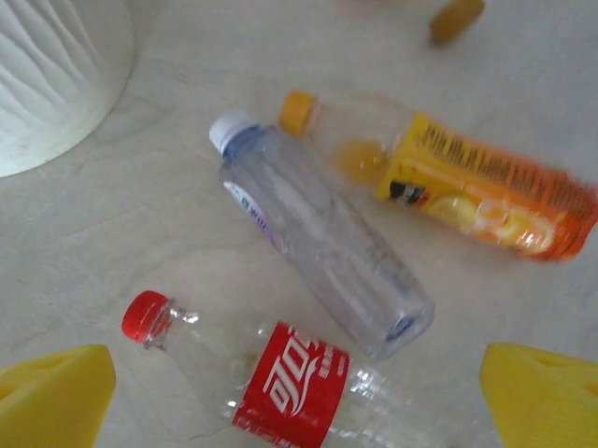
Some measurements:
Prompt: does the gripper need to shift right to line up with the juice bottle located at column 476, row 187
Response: yes

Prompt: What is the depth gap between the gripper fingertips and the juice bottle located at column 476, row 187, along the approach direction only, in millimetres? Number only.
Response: 137

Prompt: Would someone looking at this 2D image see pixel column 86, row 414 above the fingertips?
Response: no

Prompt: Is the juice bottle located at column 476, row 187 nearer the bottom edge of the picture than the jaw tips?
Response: no

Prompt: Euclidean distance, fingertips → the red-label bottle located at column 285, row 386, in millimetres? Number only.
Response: 101

